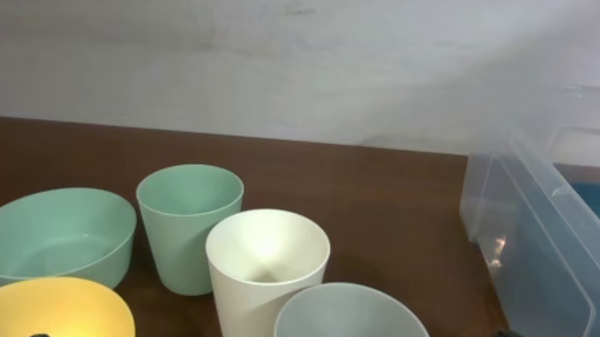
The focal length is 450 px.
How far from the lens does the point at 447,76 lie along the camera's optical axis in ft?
1.909

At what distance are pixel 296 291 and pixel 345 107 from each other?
39.5 cm

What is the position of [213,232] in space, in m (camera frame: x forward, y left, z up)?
(0.282, 0.056, -0.041)

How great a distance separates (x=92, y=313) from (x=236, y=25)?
405 mm

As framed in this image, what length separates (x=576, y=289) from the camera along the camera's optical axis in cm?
23.0

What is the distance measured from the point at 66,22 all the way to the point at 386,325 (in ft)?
1.855

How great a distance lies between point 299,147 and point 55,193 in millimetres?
320

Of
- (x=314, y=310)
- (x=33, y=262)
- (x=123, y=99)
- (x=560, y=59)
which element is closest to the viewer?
(x=314, y=310)

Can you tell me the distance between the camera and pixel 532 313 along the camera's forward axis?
0.291 meters

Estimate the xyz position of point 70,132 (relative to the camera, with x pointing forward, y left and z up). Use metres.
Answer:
(0.607, 0.320, 0.051)

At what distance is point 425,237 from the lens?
0.441m

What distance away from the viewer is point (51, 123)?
2.071 feet

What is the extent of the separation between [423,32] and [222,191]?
34.6cm

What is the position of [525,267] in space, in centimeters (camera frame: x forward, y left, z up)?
(30.3, -15.2, -6.7)

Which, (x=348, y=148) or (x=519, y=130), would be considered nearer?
(x=519, y=130)

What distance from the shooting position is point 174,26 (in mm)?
576

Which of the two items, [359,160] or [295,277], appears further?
[359,160]

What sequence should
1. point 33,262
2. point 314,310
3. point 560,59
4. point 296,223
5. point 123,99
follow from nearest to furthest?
point 314,310, point 296,223, point 33,262, point 560,59, point 123,99

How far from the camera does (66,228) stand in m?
0.384

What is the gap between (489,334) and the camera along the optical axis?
331 millimetres

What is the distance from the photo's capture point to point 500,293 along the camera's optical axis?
358 millimetres

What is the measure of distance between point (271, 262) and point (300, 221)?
0.142 feet
